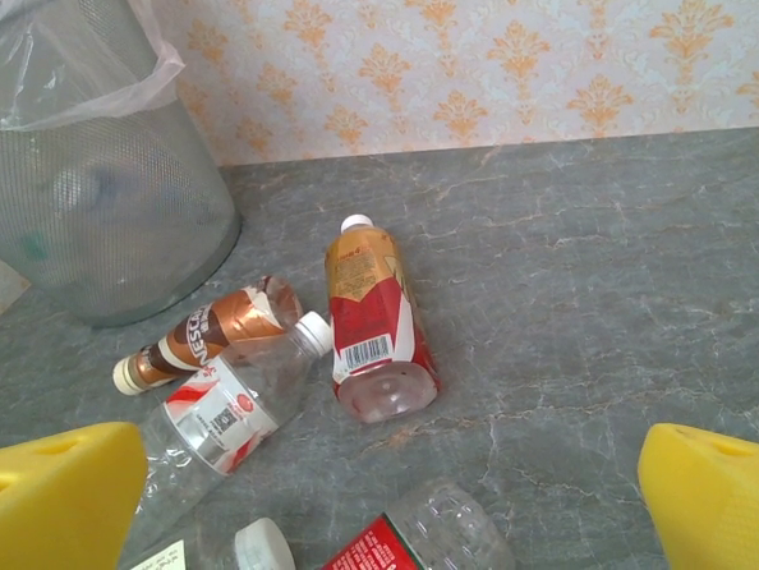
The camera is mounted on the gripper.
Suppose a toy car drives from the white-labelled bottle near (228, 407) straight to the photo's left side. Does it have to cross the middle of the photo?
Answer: No
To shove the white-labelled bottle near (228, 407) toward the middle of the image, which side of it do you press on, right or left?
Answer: Left
